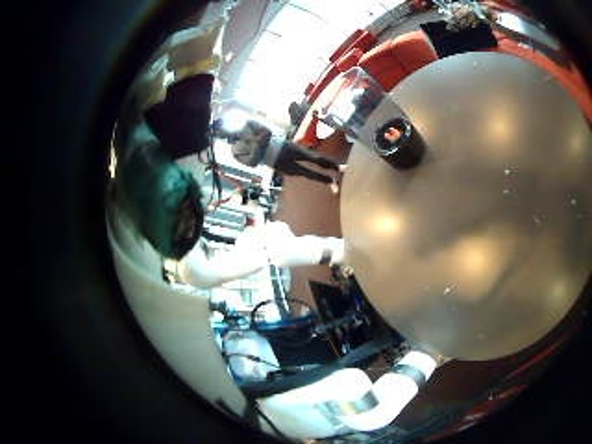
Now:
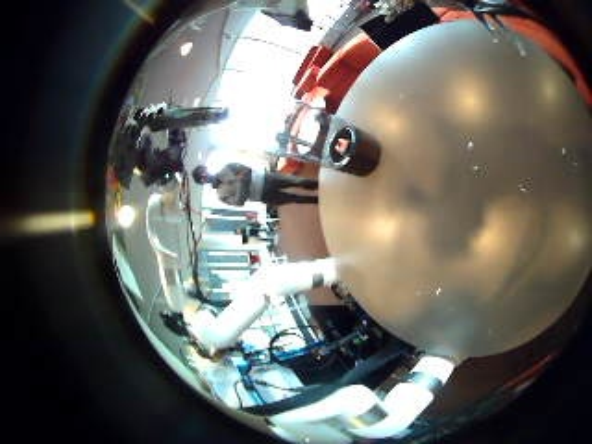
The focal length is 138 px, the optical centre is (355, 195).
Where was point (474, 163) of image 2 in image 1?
[505, 187]
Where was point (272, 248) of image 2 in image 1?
[268, 216]
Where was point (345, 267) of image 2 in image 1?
[357, 251]
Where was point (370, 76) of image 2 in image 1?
[425, 78]
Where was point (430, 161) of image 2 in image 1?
[467, 175]
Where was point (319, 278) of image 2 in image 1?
[327, 256]
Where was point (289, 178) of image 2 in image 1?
[304, 151]
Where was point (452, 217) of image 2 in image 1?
[474, 227]
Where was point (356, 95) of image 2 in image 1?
[406, 90]
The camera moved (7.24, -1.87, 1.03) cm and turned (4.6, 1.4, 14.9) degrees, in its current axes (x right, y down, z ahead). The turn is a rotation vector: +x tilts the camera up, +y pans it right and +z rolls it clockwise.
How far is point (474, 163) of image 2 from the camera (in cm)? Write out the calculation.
Same point in image 1: (505, 187)
Lens distortion: too large to triangulate
Depth by eye ≈ 18.1 cm
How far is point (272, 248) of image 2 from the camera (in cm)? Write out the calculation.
Same point in image 1: (268, 216)
Lens distortion: too large to triangulate
Depth by eye ≈ 422.2 cm
